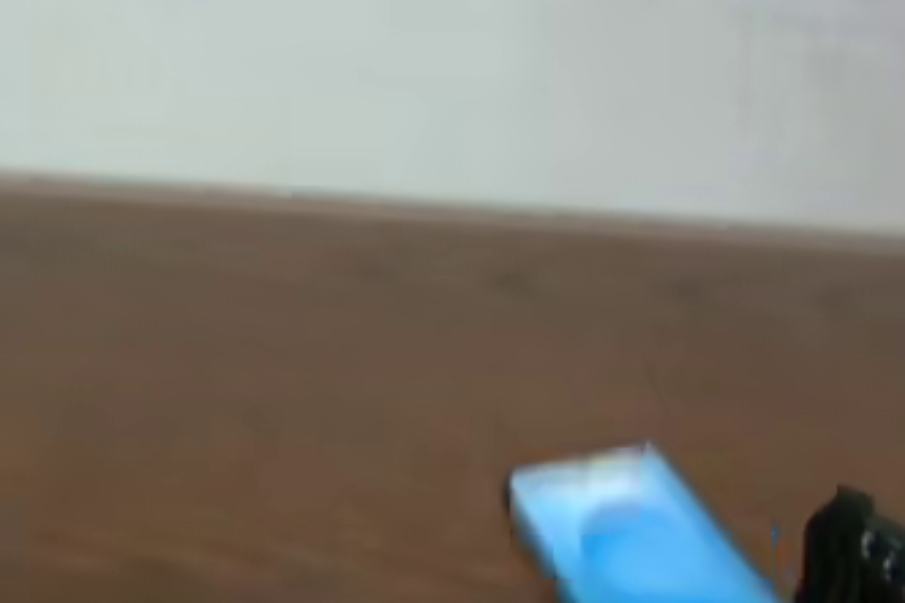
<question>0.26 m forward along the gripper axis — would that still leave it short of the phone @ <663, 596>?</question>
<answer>no</answer>
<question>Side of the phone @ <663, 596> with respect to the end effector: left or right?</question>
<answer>right</answer>
